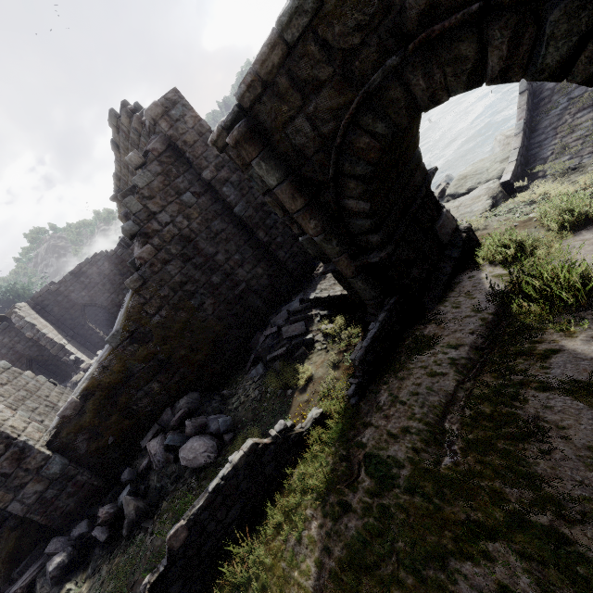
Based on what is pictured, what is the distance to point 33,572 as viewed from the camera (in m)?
6.70

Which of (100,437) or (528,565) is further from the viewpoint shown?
(100,437)

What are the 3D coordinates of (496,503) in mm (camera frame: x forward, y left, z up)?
(3057, -2058, -2135)

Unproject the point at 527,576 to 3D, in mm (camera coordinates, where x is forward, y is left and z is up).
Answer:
(2518, -1963, -2380)

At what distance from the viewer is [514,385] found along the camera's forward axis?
13.1ft

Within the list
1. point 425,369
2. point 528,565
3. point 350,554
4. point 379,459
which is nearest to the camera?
point 528,565

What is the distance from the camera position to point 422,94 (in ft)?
11.7

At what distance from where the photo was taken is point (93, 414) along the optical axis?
8094 mm

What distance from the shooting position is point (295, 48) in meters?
3.97

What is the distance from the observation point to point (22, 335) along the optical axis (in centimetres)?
2228

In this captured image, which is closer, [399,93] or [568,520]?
[568,520]

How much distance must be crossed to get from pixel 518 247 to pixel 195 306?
8770mm

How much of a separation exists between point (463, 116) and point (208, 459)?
1140 inches

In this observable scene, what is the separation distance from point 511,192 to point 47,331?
88.3 ft

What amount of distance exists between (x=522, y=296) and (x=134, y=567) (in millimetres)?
8873

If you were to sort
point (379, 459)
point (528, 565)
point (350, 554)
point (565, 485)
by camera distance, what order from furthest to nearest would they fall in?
point (379, 459) > point (350, 554) > point (565, 485) > point (528, 565)

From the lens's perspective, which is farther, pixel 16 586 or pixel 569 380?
pixel 16 586

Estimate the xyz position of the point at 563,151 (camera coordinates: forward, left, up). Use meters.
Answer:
(10.05, -9.06, 4.92)

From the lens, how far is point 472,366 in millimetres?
4645

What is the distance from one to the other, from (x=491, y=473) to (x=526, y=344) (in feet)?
6.83

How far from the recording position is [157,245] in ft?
29.9

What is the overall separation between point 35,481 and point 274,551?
6.93 metres

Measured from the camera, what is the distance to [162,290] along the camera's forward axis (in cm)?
916
